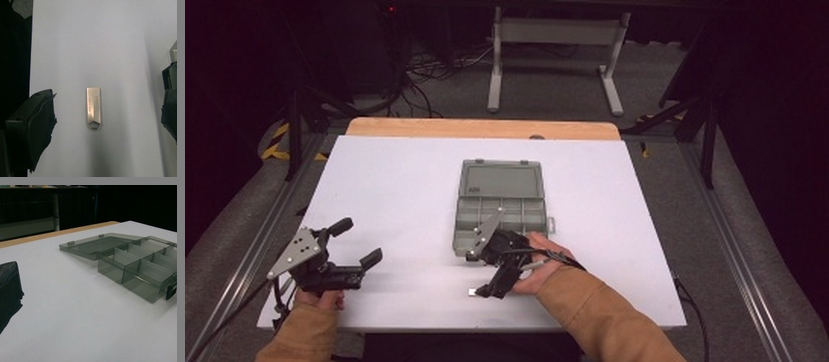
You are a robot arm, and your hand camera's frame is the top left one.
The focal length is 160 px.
Input: What distance is the small silver metal USB stick seen at <94, 107> from the camera at?
Output: 15 centimeters
Input: Estimate the actual length of the small silver metal USB stick seen at <94, 107>.
Output: 4 centimeters
